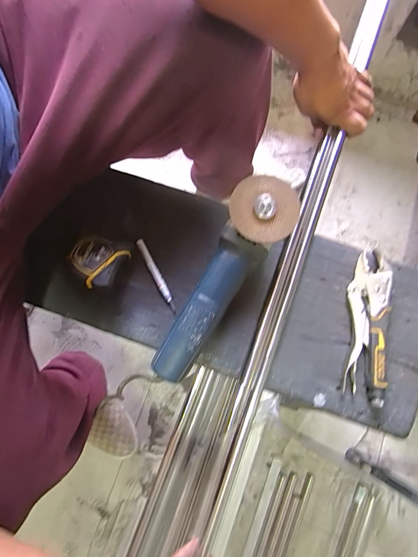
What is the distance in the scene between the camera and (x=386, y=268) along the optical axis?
19.01 inches

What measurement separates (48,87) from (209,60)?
19.3 centimetres

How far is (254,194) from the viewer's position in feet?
1.399

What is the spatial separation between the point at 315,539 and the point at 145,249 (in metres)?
0.780

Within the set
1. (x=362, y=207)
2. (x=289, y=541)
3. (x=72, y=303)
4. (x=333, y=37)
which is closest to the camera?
(x=333, y=37)

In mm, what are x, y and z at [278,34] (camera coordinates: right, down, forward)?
(82, -286, 385)

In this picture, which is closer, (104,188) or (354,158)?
(104,188)

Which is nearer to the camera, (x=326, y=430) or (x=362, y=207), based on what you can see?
(x=326, y=430)

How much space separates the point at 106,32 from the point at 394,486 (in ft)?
3.003

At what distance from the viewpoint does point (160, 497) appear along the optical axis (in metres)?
0.760

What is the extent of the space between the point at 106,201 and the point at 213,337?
25.9 centimetres

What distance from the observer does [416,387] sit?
18.16 inches

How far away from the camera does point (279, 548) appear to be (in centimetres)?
75.3

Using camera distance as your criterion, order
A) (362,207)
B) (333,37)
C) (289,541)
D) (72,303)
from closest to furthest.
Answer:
1. (333,37)
2. (72,303)
3. (289,541)
4. (362,207)

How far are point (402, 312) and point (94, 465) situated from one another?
0.730 metres

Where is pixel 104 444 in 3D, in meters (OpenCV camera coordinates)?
(-0.249, 0.396, 0.787)

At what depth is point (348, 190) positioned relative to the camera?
92.0 cm

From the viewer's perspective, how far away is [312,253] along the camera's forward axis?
509mm

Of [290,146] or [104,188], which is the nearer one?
[104,188]

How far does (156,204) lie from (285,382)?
32.6 cm

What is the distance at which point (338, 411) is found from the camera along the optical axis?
0.458m

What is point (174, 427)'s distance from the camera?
0.833 m

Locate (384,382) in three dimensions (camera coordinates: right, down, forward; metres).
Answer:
(0.233, 0.138, 0.436)
